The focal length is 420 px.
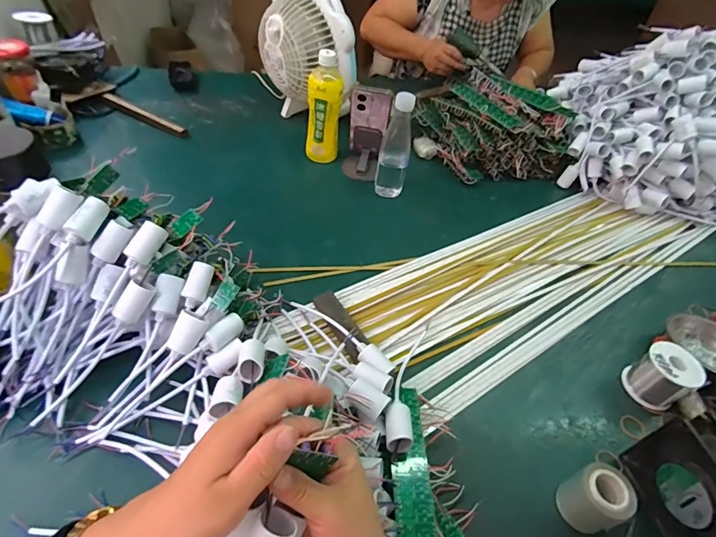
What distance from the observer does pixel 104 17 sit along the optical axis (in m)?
1.332

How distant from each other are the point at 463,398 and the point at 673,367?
10.60 inches

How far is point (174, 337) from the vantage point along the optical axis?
465mm

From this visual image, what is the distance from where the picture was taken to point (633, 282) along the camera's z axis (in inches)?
28.55

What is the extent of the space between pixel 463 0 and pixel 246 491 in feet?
4.124

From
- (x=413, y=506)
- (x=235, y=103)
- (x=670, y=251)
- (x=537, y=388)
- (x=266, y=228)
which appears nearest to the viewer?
(x=413, y=506)

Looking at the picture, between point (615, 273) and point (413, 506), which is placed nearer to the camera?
point (413, 506)

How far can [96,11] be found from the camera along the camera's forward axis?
1299 millimetres

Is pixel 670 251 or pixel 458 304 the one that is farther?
pixel 670 251

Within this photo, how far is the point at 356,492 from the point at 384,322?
304 millimetres

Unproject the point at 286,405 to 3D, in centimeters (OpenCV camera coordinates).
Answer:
(-5.1, 9.8, 29.8)

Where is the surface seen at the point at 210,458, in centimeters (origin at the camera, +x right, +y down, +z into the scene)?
(-9.2, 11.8, 25.8)

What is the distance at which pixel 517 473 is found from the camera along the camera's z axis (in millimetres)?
487

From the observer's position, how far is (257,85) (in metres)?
1.049

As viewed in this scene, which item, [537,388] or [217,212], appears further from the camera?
[217,212]

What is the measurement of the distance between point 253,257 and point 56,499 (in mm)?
365

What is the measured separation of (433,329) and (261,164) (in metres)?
0.504

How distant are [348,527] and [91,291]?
378 millimetres

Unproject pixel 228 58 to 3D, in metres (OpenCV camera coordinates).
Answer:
(-0.637, -1.039, 2.057)

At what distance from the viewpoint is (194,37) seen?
6.680 ft

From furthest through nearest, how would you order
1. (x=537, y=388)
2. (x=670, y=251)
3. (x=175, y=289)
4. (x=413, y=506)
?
(x=670, y=251)
(x=537, y=388)
(x=175, y=289)
(x=413, y=506)

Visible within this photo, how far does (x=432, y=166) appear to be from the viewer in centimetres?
90.7

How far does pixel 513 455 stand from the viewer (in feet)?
1.644
